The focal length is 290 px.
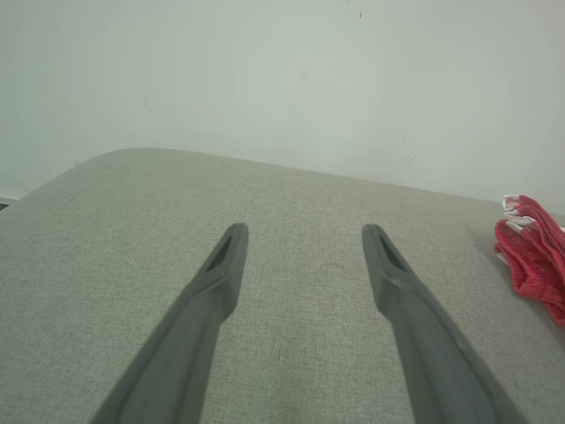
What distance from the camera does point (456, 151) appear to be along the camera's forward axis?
0.619 meters

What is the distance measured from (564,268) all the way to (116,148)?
803mm

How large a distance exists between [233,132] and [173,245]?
1.396 feet

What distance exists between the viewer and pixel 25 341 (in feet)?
0.601

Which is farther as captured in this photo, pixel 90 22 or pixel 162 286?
pixel 90 22

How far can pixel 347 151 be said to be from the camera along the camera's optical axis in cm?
64.3

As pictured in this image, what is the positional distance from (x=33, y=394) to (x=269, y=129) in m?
0.567

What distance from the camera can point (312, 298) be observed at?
0.233 m

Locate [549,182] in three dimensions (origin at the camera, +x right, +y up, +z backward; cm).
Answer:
(63.7, 7.1, -62.9)

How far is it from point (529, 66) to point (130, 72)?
0.800m

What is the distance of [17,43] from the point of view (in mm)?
579

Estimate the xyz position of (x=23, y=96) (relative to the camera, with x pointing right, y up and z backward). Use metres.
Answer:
(-0.572, 0.255, -0.631)

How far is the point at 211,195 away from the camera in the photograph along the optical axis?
1.158ft

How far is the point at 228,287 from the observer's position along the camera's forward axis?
0.083m

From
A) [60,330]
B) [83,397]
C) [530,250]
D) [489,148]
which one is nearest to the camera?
[83,397]

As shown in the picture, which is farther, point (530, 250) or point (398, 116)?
point (398, 116)

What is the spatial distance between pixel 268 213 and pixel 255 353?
167mm

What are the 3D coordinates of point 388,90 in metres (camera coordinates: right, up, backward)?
(0.217, 0.248, -0.576)

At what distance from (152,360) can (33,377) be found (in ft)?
0.588

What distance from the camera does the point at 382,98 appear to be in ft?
1.916

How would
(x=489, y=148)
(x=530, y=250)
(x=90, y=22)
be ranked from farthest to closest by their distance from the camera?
1. (x=489, y=148)
2. (x=90, y=22)
3. (x=530, y=250)

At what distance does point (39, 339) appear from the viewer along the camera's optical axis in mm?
186

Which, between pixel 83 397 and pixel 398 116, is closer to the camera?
pixel 83 397
